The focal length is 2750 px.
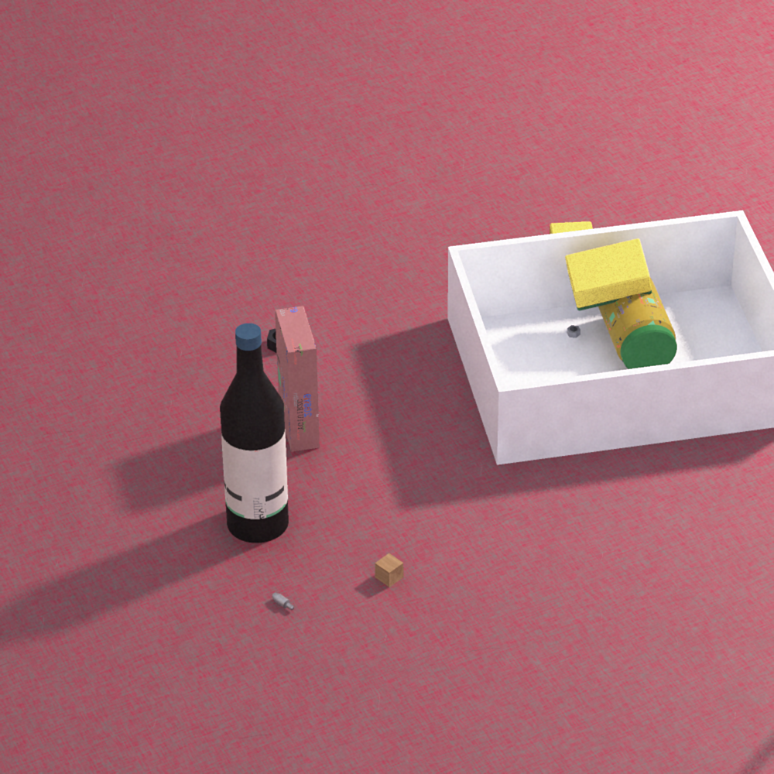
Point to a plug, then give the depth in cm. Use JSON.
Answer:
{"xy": [282, 601], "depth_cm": 325.3}

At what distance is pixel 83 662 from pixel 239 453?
1.005 feet

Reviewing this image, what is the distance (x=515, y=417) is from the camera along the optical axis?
3406 mm

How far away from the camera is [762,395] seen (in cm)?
346.3

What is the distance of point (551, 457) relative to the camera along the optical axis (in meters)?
3.46

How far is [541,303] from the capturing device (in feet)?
12.07

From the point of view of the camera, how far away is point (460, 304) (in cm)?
356.1

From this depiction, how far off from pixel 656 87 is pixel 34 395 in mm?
1109

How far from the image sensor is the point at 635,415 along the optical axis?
344.2 centimetres

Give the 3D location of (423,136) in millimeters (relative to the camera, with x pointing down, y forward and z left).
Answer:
(-364, 4001, -54)

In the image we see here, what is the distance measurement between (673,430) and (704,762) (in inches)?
21.40

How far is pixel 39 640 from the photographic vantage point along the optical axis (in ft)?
10.57

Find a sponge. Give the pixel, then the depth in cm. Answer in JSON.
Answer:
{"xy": [607, 274], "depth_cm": 356.6}

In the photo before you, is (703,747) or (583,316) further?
(583,316)

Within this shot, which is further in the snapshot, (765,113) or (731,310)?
(765,113)

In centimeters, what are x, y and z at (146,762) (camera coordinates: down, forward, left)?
(41.9, 307.4, 26.9)

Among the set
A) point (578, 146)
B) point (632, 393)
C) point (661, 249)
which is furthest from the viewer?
point (578, 146)

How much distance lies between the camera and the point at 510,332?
3648 millimetres

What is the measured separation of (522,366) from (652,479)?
267 millimetres
